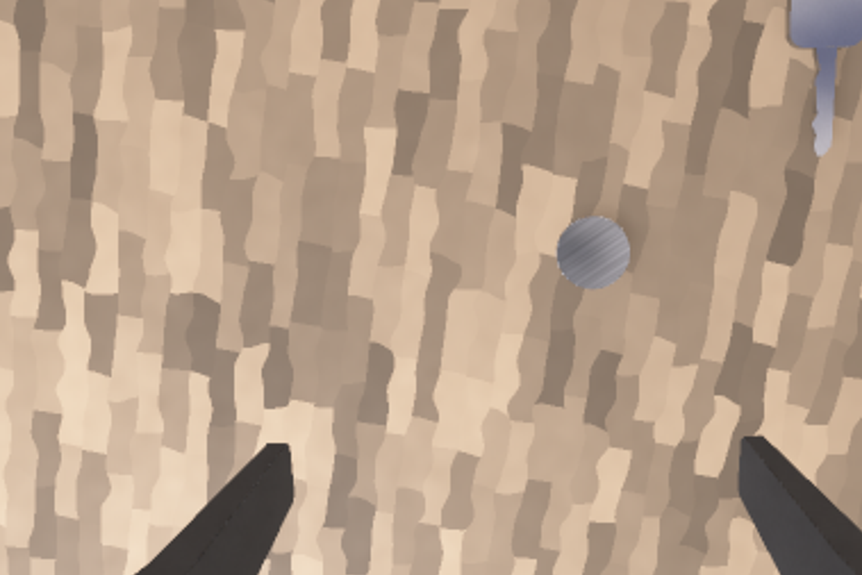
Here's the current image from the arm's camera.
1. Say whether the arm needs to shift left or right to align with the coin @ <592, 253>.
A) right
B) left
A)
2. Say whether the arm needs to shift left or right to align with the key @ <826, 32>.
A) right
B) left
A)
3. Say whether the arm needs to shift left or right to align with the surface at <667, 310>.
A) right
B) left
A)
4. Say whether the arm needs to shift left or right to align with the surface at <335, 57>.
A) left
B) right
A)
5. Depth reading at the coin @ <592, 253>?
A) 447 mm
B) 110 mm
C) 55 mm
D) 222 mm
D)
